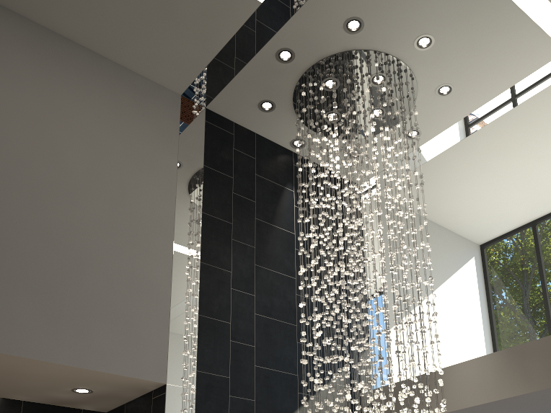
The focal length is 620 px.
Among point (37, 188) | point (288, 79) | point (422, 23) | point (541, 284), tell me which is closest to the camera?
point (37, 188)

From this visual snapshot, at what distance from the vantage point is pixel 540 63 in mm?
6618

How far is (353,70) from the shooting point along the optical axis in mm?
6688

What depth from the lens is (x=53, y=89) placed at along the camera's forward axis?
5.99 meters

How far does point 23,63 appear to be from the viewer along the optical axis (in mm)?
5919

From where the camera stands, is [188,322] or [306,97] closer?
[188,322]

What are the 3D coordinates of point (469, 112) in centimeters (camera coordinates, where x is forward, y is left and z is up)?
(720, -212, 99)

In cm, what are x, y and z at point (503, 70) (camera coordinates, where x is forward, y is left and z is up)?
(669, -228, 132)

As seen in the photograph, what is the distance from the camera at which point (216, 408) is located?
549cm

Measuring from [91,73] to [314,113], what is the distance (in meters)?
2.33

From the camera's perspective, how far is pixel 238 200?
22.4ft

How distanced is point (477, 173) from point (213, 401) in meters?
4.62

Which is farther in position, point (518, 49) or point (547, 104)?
point (547, 104)

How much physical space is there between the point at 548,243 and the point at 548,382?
3.64 m

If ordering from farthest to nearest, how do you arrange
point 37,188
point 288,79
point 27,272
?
1. point 288,79
2. point 37,188
3. point 27,272

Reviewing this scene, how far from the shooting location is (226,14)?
614 centimetres

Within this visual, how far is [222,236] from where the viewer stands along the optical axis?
6.47 m

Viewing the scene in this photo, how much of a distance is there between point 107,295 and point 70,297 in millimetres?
326

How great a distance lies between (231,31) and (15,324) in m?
3.31

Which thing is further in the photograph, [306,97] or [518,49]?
[306,97]

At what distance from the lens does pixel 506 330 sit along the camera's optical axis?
28.7 feet

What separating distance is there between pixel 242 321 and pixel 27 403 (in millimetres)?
2208

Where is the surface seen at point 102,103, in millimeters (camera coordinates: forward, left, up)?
(6271, 1622, 923)
